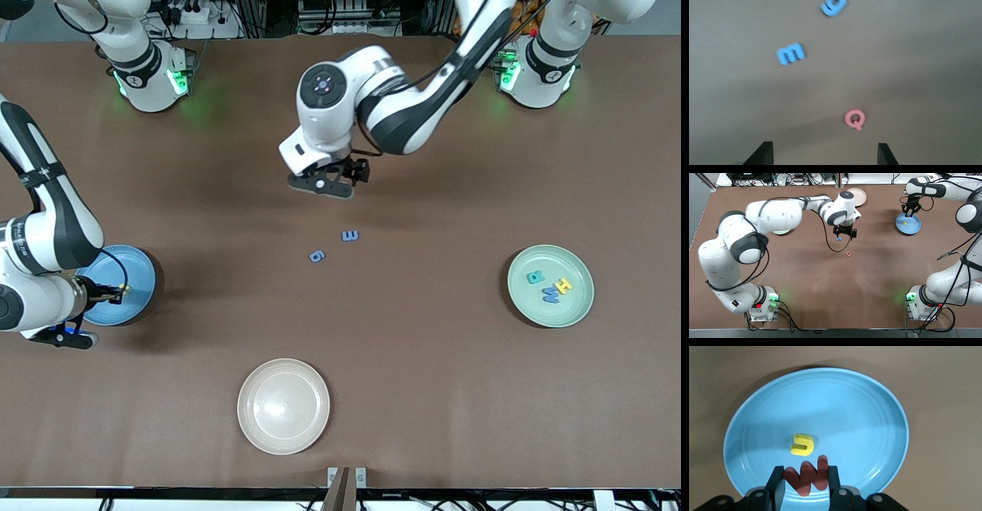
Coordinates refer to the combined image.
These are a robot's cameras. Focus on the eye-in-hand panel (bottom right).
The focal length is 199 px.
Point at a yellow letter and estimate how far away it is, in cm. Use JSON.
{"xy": [803, 444], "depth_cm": 21.9}
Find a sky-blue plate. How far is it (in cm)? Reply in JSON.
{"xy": [859, 411], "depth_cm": 21.7}
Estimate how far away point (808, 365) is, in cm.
19.3
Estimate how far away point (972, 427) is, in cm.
25.8
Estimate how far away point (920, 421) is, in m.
0.242
